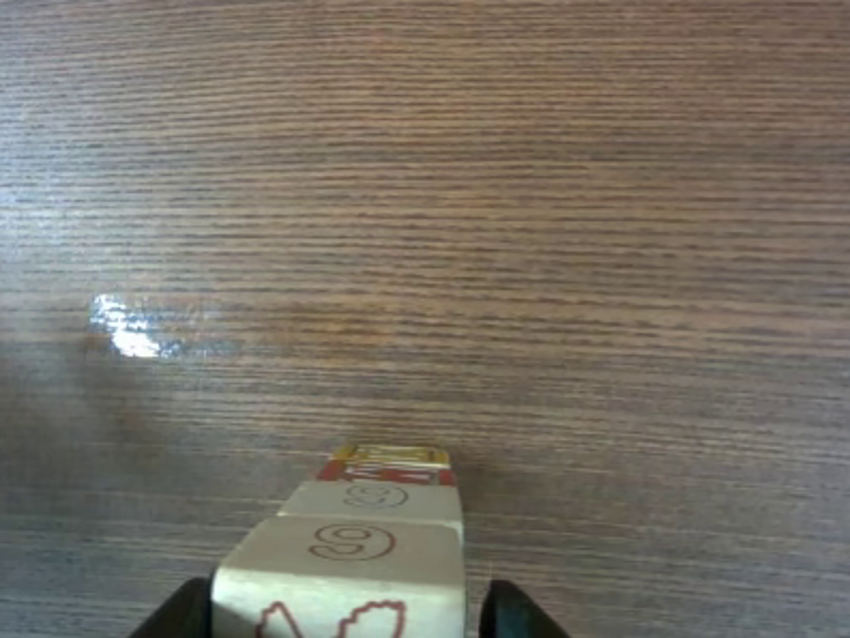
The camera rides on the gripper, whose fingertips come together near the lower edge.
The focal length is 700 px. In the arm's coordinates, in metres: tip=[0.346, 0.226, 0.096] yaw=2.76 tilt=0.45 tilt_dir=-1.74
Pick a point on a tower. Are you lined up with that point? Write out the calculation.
Tower: pixel (342, 615)
Where the gripper would land: (350, 612)
Error right in the image ~ 0.001 m
Error up in the image ~ 0.005 m
Image right, in the arm's axes = (cos(yaw), sin(yaw)) = (cos(2.76), sin(2.76)) = (-0.928, 0.372)
Image up, in the arm's axes = (-sin(yaw), cos(yaw)) = (-0.372, -0.928)
Move = error right * image right + error up * image up = 0.001 * (-0.928, 0.372) + 0.005 * (-0.372, -0.928) = (-0.003, -0.004) m
New position = tip + move = (0.346, 0.226) + (-0.003, -0.004) = (0.343, 0.222) m
Length of the move = sqrt((-0.003)**2 + (-0.004)**2) = 0.005 m
Lined up (within 0.02 m)? 0.005 < 0.02, so yes
